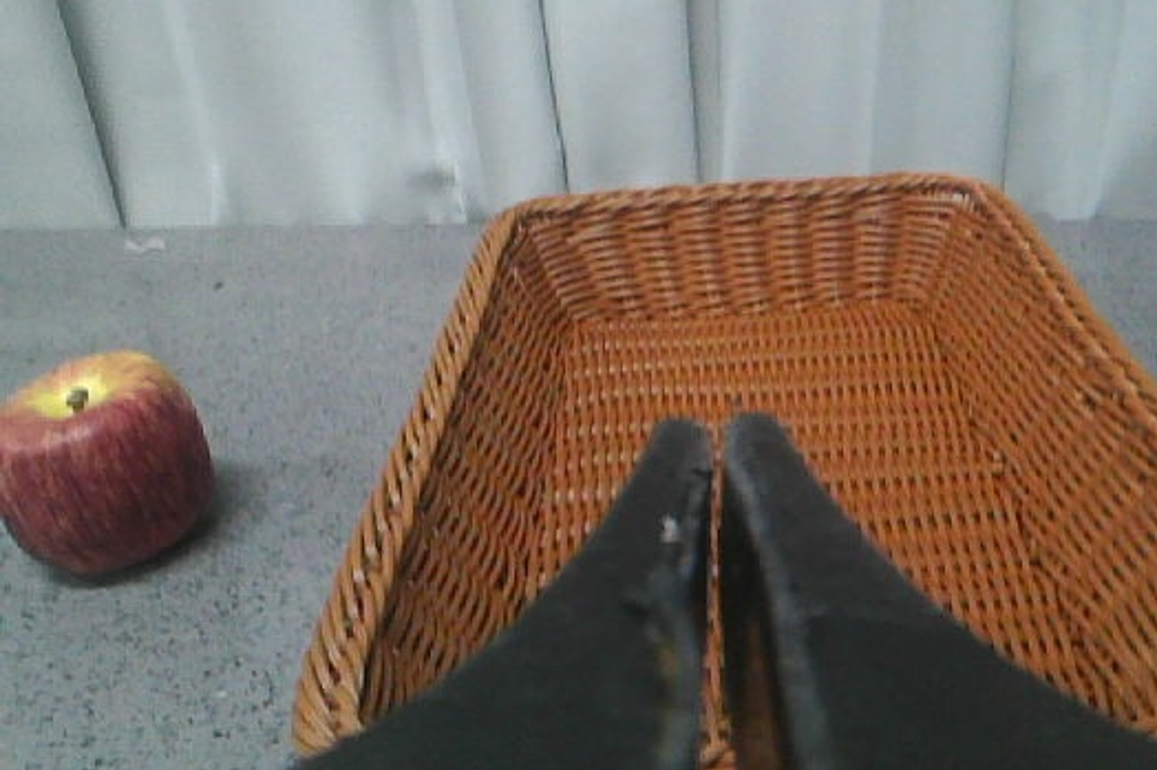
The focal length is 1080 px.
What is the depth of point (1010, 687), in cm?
6.2
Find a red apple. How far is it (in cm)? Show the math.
Location: (104, 457)
Endpoints: (66, 365), (132, 564)
Size in pixels = sqrt((132 - 66)^2 + (564 - 365)^2) = 210 px
Real size: about 7.4 cm
Distance from the camera = focal length * real size / size in pixels = 1080 * 7.4 / 210 = 38.1 cm
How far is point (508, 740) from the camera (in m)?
0.056
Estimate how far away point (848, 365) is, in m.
0.476
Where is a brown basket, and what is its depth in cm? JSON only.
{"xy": [895, 314], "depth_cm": 51.5}
